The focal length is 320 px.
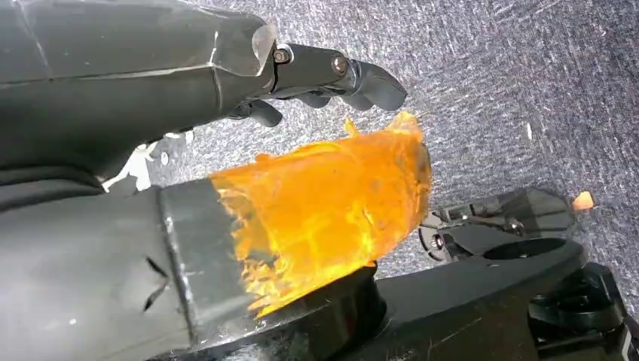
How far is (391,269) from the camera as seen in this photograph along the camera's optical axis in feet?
1.99

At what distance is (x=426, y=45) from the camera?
0.54 meters

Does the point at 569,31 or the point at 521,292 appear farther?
the point at 569,31

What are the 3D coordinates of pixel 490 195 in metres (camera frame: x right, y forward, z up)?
(0.256, 0.499, -0.020)

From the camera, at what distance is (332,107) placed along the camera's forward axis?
650 mm

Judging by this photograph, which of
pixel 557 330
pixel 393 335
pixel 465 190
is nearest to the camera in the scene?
pixel 393 335

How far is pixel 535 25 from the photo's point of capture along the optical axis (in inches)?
17.56

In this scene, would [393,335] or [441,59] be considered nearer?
[393,335]

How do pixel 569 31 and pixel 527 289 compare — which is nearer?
pixel 527 289

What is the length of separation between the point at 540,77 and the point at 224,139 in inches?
27.74

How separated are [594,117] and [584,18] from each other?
0.13m

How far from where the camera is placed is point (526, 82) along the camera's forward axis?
0.46 metres

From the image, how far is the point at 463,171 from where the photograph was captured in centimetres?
52.0

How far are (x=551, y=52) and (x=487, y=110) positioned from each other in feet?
0.35

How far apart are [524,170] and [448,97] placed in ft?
0.53

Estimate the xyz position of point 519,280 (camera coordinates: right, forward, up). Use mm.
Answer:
(86, 141, -43)

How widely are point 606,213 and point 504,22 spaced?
30.0 cm

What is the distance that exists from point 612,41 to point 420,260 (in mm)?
408

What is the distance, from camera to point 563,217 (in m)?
0.43

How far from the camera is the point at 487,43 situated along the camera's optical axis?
48.2cm

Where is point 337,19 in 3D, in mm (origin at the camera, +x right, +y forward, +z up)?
(24, 633, 322)

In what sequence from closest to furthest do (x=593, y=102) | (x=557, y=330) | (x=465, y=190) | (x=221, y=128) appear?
1. (x=557, y=330)
2. (x=593, y=102)
3. (x=465, y=190)
4. (x=221, y=128)

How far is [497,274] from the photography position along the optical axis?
15.6 cm
